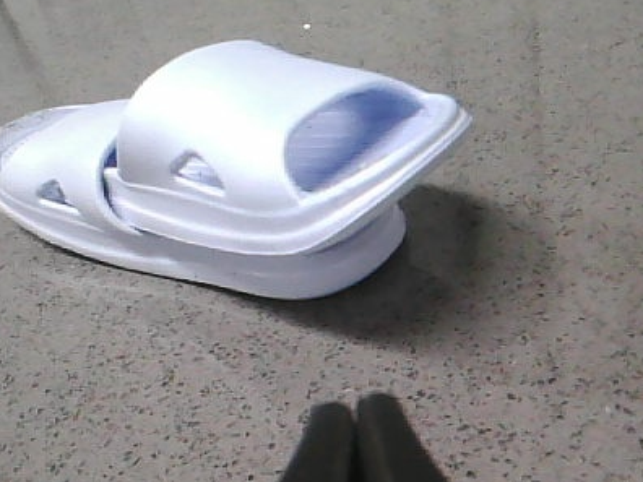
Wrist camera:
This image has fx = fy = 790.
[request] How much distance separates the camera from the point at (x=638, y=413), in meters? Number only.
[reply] 0.255
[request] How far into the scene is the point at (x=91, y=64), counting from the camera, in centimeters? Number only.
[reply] 61.3
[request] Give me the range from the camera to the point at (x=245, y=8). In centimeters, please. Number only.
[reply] 63.5
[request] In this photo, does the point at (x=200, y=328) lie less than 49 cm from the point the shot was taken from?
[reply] yes
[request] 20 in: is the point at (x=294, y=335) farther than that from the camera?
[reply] no
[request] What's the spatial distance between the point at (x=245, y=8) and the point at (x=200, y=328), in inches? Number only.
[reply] 14.5
